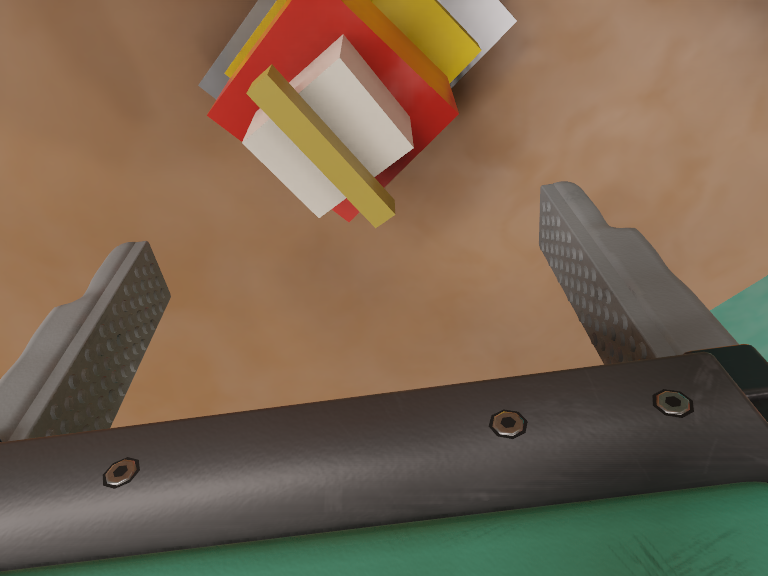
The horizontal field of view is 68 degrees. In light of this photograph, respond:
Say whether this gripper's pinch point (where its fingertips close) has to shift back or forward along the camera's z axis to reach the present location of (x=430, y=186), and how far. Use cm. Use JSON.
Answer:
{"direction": "forward", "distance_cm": 5.8}

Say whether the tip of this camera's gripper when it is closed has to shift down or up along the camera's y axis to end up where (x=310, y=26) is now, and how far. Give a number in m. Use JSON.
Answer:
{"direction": "up", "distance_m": 0.048}

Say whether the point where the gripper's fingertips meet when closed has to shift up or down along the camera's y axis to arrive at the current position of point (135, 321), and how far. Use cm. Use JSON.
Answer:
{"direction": "down", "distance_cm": 2.2}

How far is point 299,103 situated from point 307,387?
19.5cm

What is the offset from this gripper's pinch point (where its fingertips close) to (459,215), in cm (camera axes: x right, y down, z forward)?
(4.1, -1.6, 6.6)

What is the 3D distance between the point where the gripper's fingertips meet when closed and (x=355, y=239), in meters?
0.073

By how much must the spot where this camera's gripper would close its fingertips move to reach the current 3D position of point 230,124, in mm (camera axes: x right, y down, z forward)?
(-29, -30, -16)

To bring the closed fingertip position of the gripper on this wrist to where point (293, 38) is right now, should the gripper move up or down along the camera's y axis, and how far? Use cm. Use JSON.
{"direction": "up", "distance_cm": 4.6}

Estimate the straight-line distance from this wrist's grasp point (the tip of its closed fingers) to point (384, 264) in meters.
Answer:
0.081

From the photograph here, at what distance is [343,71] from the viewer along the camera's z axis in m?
0.121

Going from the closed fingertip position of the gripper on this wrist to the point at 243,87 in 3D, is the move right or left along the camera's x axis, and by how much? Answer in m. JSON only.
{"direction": "left", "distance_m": 0.025}

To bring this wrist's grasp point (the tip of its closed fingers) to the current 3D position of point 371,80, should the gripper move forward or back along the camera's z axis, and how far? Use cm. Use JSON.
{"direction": "back", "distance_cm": 3.1}

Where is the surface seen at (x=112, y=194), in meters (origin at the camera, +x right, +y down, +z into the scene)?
(-0.107, -0.037, 0.222)

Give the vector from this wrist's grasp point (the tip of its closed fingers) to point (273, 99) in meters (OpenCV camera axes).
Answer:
(-0.012, -0.026, -0.046)

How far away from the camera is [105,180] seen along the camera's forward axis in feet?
0.716

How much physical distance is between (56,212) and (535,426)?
0.222 m

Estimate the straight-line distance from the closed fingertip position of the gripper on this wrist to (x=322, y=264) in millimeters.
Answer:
82

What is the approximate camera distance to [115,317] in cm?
13.7

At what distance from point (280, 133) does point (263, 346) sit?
0.161 meters

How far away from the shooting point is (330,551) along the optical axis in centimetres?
6.0
